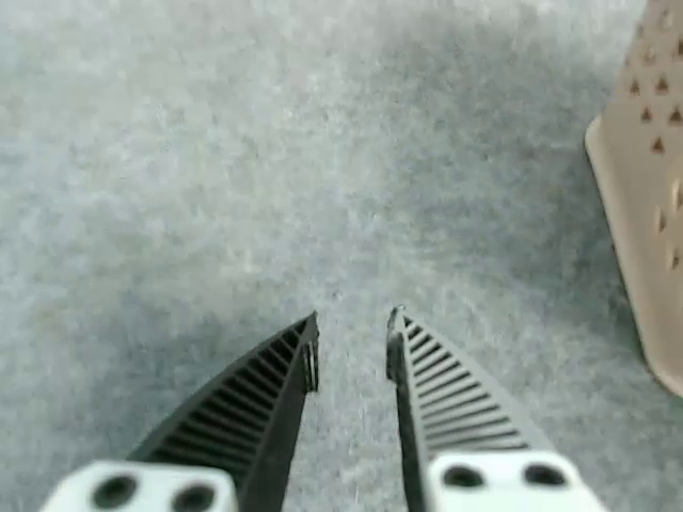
- depth reading for the spot at pixel [629, 256]: 0.196 metres
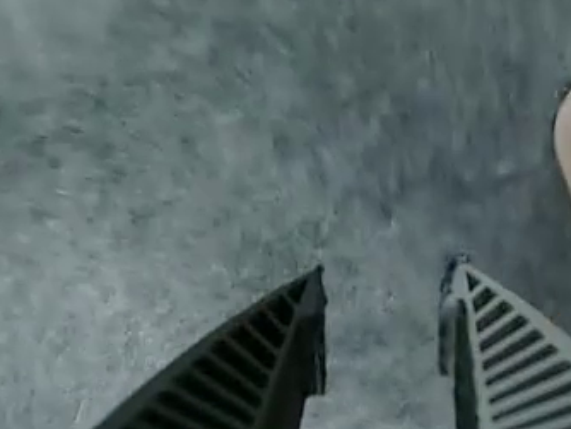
- depth reading for the spot at pixel [147, 135]: 0.209 metres
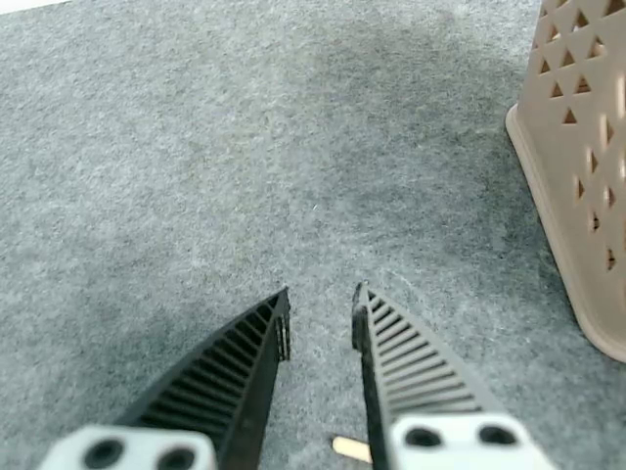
- depth reading for the spot at pixel [291, 416]: 0.173 metres
